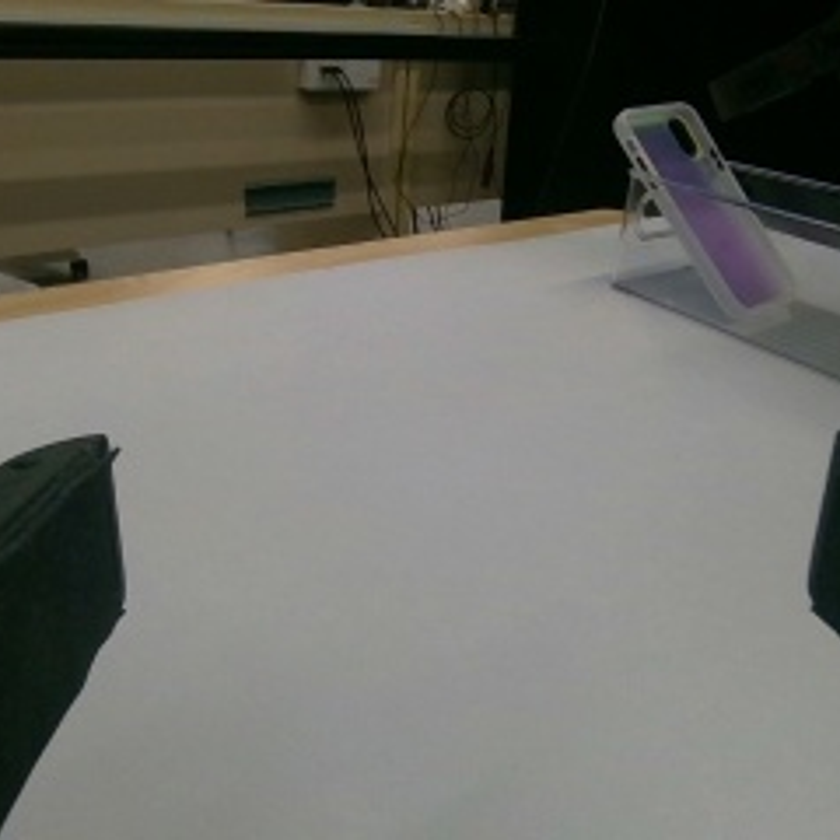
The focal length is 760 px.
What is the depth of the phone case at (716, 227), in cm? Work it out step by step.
True span ≈ 15.1 cm
Edge pixels: (643, 108), (769, 314)
Apparent span = √((769 - 643)² + (314 - 108)²) = 241 px
Distance = focal length · true span / apparent span = 760 · 15.1 / 241 = 47.6 cm
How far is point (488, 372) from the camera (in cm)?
37.0
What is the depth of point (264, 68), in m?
1.438
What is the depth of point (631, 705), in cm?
19.8
